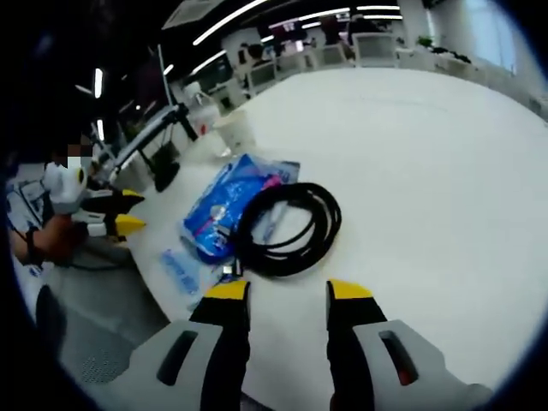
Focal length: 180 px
(1) Can you tell if point (210, 157) is closer to the camera than point (295, 89)? Return a boolean.
Solution: True
(2) Can you tell if point (182, 122) is closer to the camera than point (232, 229)? Return a boolean.
Solution: False
(3) Can you tell if point (258, 88) is closer to the camera than point (286, 243)? Return a boolean.
Solution: False
(4) Where along the depth axis is point (150, 285), counting from the camera? Round it. Reply in plain English.
Solution: Looks like 0.19 m.
